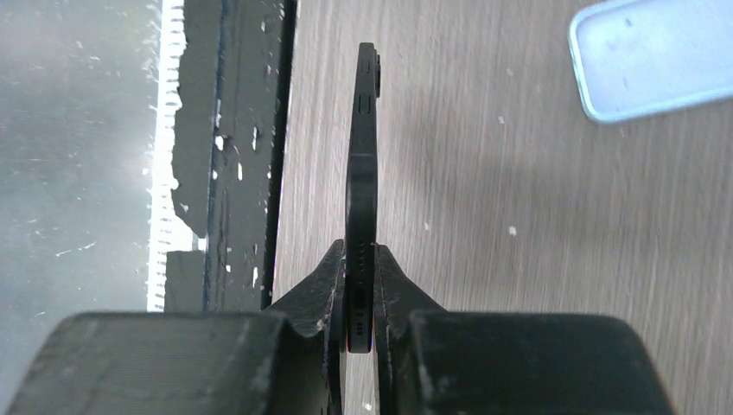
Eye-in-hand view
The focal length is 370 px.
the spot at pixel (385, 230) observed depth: 11.8 in
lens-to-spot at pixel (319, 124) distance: 12.3 in
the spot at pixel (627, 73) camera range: 9.7 in
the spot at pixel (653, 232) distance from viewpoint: 9.7 in
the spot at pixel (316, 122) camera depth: 12.3 in
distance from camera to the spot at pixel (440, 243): 11.3 in
